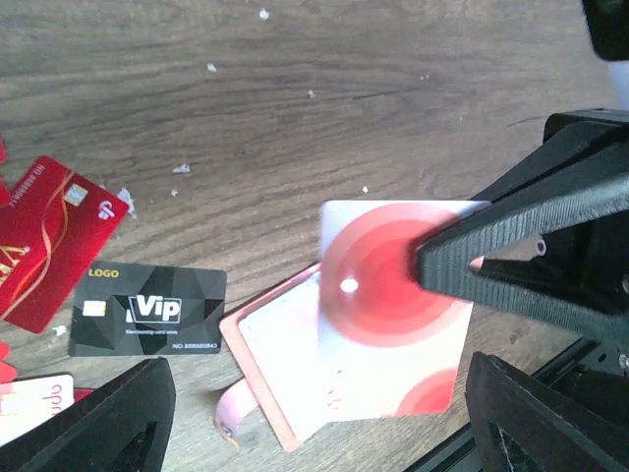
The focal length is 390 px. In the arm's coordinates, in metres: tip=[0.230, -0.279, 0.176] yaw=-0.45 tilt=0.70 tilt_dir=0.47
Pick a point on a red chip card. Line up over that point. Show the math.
Red chip card: at (60, 216)
Where the gripper would land: (199, 320)
Gap right in the image ~ -0.079 m
Gap up in the image ~ 0.062 m
Image right, in the arm's axes = (cos(yaw), sin(yaw)) = (cos(-0.45), sin(-0.45)) = (0.900, -0.435)
Image up, in the arm's axes = (-sin(yaw), cos(yaw)) = (0.435, 0.900)
Move = gap right * image right + gap up * image up = -0.079 * (0.900, -0.435) + 0.062 * (0.435, 0.900) = (-0.044, 0.090) m
Goal = tip + move = (0.230, -0.279) + (-0.044, 0.090) = (0.186, -0.189) m
Distance to move = sqrt((-0.044)**2 + 0.090**2) = 0.100 m
Lined up before moving (within 0.02 m)? 0.100 >= 0.02, so no
